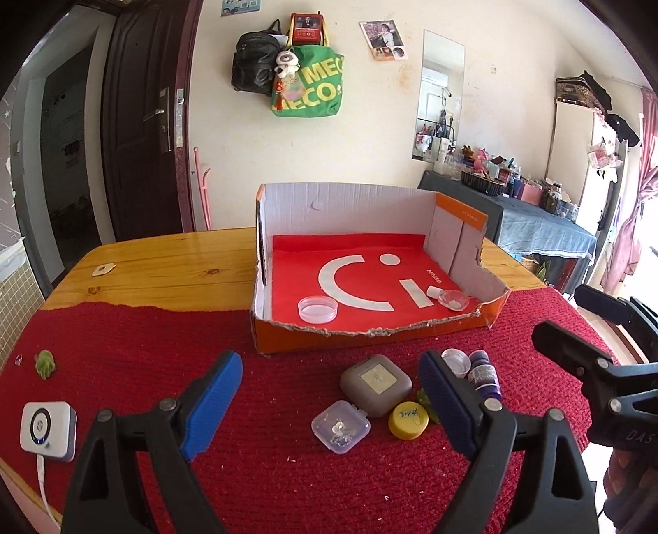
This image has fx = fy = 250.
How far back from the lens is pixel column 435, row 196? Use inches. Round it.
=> Approx. 15 in
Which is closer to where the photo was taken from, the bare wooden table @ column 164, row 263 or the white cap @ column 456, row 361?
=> The white cap
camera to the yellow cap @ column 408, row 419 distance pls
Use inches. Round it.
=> Approx. 6 in
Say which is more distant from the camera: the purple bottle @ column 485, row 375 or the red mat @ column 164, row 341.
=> The red mat
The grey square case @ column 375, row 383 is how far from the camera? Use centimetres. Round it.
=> Approx. 18 cm
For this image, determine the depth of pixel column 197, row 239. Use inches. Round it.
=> Approx. 17 in
